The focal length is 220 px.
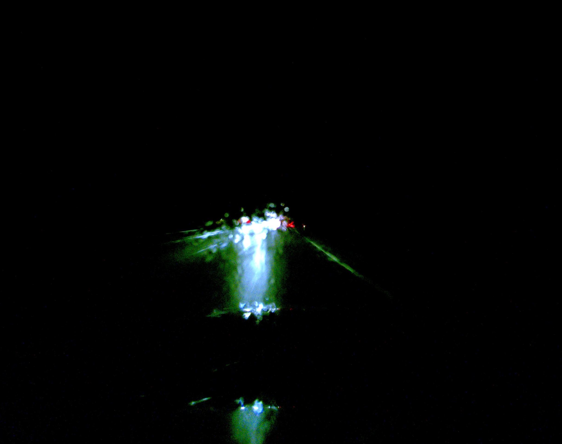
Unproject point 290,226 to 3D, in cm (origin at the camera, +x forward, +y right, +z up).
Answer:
(2881, 116, -64)

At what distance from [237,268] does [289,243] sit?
7.40 metres

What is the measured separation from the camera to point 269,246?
40.5 ft

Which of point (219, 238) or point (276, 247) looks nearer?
point (276, 247)

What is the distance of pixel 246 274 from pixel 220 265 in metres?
1.26

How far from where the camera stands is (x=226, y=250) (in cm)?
1144

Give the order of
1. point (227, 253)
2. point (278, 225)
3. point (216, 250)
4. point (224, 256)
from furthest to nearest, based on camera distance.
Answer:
point (278, 225)
point (216, 250)
point (227, 253)
point (224, 256)

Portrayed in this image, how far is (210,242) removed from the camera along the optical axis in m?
17.7

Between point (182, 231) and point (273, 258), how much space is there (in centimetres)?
1128

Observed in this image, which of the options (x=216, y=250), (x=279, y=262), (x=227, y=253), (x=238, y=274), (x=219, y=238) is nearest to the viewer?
(x=238, y=274)

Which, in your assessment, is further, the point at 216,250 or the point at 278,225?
the point at 278,225

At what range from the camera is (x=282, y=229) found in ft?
94.6

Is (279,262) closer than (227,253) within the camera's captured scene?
Yes

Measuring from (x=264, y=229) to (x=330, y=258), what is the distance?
66.8 feet

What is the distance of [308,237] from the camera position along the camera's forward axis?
56.5ft

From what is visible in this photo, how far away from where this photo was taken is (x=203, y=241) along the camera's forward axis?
16438mm

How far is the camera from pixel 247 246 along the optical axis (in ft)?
41.5

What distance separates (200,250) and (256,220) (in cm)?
1695

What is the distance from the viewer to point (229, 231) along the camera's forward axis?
2675 centimetres

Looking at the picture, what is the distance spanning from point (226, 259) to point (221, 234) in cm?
1673

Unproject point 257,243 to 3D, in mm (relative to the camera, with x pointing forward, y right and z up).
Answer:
(13880, -1433, -1286)

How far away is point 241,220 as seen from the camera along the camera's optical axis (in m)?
46.9

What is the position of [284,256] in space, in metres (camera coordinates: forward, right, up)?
(9.07, 0.15, -1.37)
